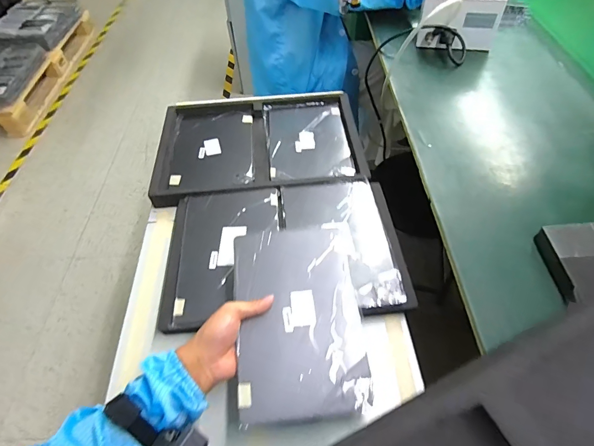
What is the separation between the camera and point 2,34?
185.9 centimetres

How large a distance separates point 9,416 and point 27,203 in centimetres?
82.7

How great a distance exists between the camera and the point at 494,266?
0.456 metres

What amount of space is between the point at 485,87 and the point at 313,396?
0.682 meters

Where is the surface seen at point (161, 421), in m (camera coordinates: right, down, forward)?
(-0.145, 0.213, 0.381)

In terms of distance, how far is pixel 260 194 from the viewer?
0.673 m

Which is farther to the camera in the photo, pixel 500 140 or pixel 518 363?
pixel 500 140

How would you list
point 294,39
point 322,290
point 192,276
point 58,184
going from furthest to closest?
point 58,184
point 294,39
point 192,276
point 322,290

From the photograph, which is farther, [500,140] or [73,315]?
[73,315]

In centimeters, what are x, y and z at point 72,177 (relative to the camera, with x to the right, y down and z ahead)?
(-97.9, -20.0, 154.9)

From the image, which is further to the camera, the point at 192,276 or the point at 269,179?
the point at 269,179

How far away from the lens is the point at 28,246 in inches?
52.88

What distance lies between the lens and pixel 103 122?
1731 mm

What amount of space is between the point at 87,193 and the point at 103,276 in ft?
1.466

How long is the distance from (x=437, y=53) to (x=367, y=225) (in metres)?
0.451

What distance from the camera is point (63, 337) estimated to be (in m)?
1.122

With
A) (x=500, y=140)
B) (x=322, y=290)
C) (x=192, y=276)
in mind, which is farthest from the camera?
(x=500, y=140)

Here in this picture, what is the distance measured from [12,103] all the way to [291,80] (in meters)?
1.447

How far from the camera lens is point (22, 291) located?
1225 mm

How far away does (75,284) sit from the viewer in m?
1.230

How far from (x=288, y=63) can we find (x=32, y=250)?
3.805ft

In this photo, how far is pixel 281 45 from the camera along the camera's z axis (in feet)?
3.364

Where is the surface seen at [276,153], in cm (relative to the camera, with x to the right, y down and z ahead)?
(-4.4, -14.6, 75.0)
